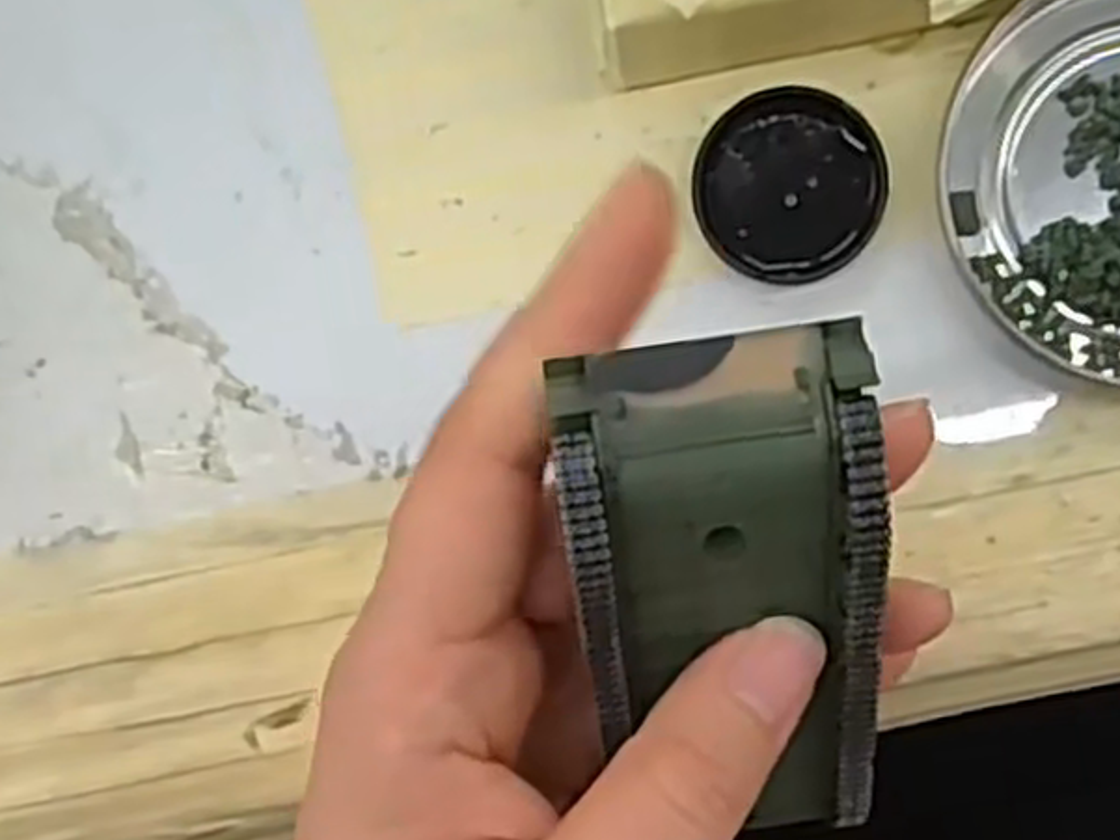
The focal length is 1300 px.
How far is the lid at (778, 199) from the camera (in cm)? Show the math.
Edge pixels: (789, 86), (789, 288)
Real size: about 3.9 cm
Size in the image = 288 - 86 = 202 px
Depth = focal length * real size / size in the image = 1300 * 3.9 / 202 = 25.1 cm
